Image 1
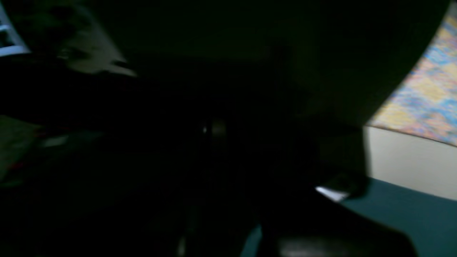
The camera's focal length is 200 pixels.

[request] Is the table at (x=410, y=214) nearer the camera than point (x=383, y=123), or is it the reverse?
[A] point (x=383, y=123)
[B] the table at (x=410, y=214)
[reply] B
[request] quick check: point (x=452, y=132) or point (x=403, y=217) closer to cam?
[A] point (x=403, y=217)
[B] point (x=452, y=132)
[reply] A
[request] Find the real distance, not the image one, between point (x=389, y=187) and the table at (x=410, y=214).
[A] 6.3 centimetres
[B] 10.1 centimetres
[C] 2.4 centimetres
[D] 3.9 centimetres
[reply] A
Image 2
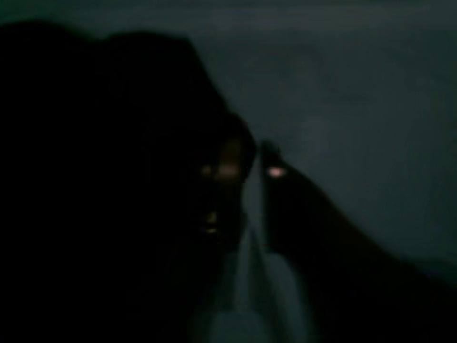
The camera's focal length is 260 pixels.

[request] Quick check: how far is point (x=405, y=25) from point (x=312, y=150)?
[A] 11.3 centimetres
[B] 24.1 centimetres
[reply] A
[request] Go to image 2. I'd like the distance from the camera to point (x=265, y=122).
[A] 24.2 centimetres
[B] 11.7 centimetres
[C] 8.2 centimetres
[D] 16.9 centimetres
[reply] D
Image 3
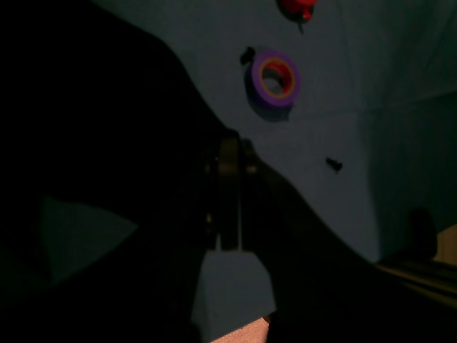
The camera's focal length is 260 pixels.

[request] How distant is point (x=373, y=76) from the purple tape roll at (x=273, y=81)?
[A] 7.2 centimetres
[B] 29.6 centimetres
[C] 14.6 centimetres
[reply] C
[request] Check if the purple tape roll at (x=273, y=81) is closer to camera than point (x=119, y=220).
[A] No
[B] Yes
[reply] A
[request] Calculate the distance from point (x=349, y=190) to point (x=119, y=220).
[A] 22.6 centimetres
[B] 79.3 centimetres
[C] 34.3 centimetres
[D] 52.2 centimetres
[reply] A
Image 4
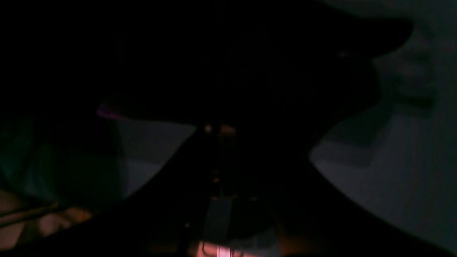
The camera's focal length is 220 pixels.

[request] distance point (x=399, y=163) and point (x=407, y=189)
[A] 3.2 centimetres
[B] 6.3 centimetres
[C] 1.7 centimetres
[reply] C
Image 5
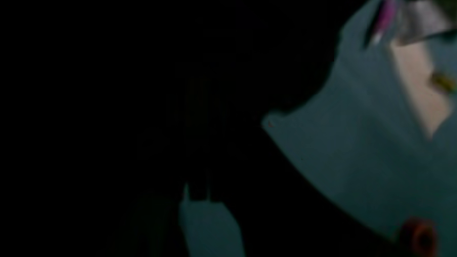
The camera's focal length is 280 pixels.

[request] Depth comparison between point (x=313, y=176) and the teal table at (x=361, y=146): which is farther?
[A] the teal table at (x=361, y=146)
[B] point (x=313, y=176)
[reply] A
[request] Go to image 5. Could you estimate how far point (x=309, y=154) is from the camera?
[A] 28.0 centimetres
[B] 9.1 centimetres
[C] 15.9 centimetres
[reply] A
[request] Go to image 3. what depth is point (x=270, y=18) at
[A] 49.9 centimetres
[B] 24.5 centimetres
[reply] B
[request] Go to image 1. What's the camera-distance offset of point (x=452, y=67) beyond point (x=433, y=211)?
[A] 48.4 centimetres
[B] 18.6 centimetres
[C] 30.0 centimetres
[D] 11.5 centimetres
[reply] B
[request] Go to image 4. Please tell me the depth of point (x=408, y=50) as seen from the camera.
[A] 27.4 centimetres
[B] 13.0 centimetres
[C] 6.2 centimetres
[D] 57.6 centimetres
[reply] B
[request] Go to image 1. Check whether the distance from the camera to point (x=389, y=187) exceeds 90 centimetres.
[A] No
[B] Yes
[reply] A
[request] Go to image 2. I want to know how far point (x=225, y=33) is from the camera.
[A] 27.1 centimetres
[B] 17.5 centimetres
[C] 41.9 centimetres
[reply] B
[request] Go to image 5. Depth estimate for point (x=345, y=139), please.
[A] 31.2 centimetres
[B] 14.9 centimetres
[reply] A
